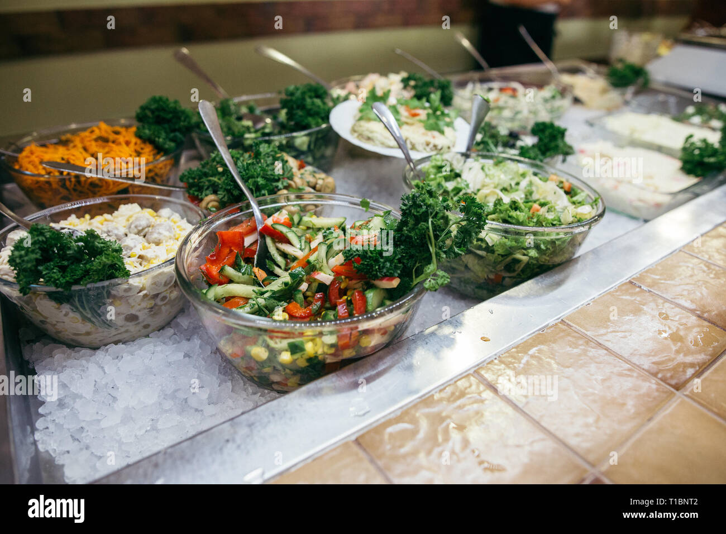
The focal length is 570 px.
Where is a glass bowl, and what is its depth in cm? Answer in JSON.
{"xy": [281, 333], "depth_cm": 50.3}
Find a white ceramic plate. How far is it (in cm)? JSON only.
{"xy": [349, 118], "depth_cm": 96.3}
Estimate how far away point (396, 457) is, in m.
0.46
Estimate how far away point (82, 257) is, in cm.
54.9
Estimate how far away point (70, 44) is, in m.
1.22
